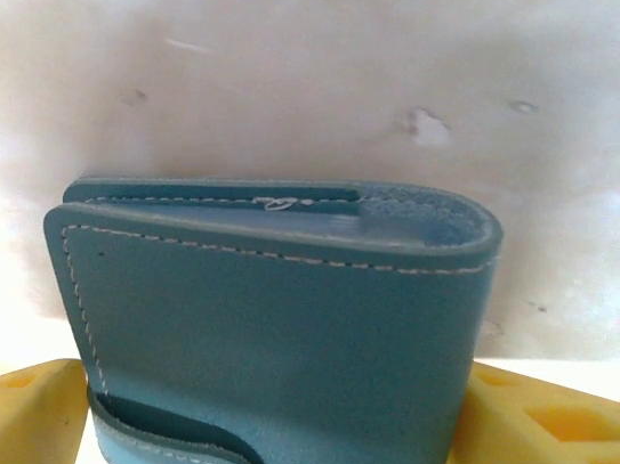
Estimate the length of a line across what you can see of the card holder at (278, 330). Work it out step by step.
True size ≈ 7.0 cm
Edges: (71, 328), (478, 328)
Size in pixels = 478 - 71 = 407 px
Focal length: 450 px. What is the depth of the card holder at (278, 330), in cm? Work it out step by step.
Distance from the camera = focal length · true size / size in pixels = 450 · 7.0 / 407 = 7.7 cm
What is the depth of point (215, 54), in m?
0.08
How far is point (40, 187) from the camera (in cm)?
9.3
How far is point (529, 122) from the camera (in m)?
0.08
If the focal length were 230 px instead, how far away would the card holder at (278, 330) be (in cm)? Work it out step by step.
Distance from the camera = focal length · true size / size in pixels = 230 · 7.0 / 407 = 4.0 cm
